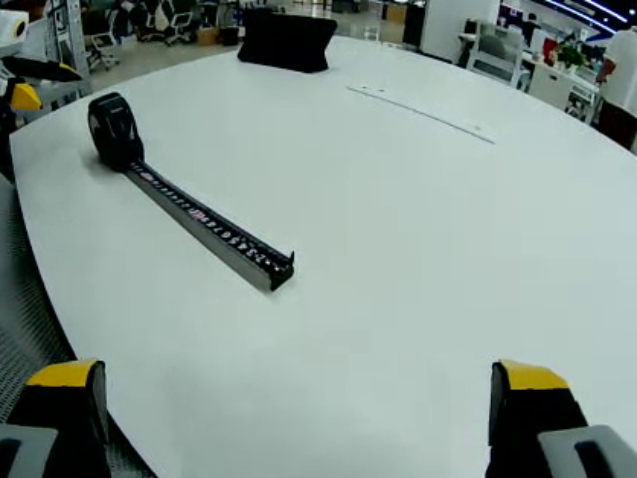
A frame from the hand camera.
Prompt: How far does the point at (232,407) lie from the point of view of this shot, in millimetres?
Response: 168

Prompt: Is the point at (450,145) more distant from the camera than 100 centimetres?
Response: no

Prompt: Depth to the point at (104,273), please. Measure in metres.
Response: 0.223

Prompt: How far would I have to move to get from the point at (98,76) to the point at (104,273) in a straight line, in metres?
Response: 4.019

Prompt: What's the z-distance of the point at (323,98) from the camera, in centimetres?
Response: 53.5

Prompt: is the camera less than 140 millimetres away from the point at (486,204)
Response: no

